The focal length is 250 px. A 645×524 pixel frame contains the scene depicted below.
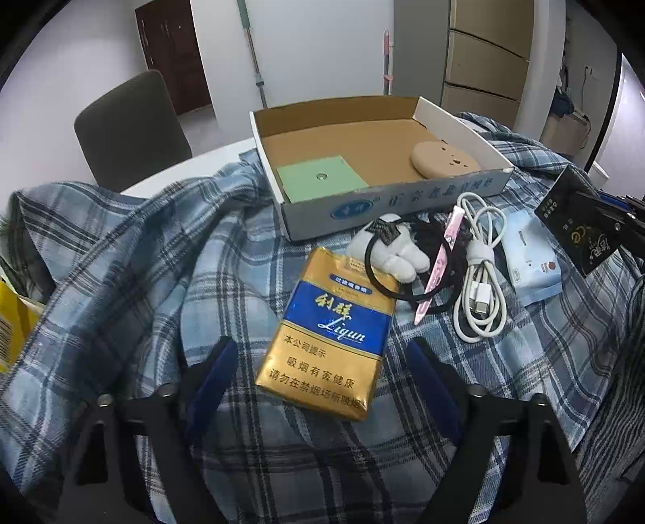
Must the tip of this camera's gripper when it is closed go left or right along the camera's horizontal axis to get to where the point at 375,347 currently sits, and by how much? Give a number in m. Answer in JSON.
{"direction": "right", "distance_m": 0.026}

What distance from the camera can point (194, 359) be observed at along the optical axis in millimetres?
116

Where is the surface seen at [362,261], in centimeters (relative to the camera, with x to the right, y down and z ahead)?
(2.4, -0.6, 14.6)

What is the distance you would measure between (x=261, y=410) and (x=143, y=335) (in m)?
0.090

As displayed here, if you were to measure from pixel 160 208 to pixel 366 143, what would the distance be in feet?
0.734

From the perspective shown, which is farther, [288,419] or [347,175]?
[347,175]

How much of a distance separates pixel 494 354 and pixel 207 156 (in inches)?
14.99

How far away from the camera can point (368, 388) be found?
0.104 metres

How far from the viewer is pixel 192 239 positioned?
5.94 inches

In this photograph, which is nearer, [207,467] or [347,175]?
[207,467]

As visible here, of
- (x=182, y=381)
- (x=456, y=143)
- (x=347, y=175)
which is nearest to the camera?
(x=182, y=381)

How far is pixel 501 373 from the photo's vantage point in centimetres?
11.5

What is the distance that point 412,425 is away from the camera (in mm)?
108

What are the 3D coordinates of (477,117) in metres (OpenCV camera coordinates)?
(0.301, -0.297, 0.339)

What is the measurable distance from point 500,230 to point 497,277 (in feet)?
0.131

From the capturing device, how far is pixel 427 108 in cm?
26.6

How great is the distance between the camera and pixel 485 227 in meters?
0.187

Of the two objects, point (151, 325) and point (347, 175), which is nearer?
point (151, 325)

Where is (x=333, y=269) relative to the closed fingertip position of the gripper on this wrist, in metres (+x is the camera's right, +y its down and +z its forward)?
(0.007, -0.036, 0.008)

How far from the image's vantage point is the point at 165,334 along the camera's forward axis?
4.57 inches

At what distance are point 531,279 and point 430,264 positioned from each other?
0.079 meters

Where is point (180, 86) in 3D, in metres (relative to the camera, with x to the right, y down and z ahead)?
(-2.015, -2.628, 2.339)

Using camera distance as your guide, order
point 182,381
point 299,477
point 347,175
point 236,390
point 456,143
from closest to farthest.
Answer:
point 182,381
point 299,477
point 236,390
point 347,175
point 456,143

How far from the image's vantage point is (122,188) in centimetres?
66.2

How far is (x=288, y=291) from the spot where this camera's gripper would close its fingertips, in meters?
0.043

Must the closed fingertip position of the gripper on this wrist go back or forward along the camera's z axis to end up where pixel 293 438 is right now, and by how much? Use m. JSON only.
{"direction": "back", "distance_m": 0.024}

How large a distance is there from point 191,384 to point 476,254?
0.177m
